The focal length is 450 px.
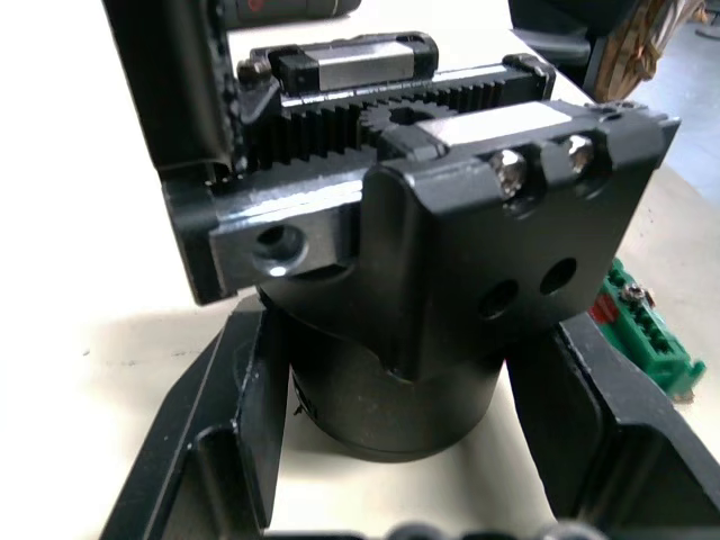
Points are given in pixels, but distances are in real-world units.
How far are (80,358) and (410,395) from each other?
0.257 feet

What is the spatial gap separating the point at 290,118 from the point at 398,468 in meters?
0.067

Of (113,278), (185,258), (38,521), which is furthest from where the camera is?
(113,278)

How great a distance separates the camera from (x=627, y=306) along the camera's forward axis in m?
0.108

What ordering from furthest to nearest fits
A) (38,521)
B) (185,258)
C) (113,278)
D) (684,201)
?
(684,201), (113,278), (38,521), (185,258)

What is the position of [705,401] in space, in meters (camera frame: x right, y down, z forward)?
(0.080, 0.031, 0.100)

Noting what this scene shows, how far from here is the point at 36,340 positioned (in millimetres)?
104

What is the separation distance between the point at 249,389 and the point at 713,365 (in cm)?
11.3

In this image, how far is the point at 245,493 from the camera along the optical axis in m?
0.062

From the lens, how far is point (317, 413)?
3.28 inches

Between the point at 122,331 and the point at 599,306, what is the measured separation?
0.118m

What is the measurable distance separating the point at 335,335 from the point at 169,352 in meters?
0.058

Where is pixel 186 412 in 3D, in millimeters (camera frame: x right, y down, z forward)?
(-23, 20, 60)

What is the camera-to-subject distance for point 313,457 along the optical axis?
0.287 ft

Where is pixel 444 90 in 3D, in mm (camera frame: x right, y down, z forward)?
(13, -27, 69)

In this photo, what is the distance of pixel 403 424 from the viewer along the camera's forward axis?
0.076m

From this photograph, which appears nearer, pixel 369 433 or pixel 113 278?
pixel 369 433

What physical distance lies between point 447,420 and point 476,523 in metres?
0.022

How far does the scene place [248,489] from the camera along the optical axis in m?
0.062

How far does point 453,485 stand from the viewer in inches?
3.37

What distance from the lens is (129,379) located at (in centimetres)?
9.7

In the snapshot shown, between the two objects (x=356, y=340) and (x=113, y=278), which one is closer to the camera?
(x=356, y=340)
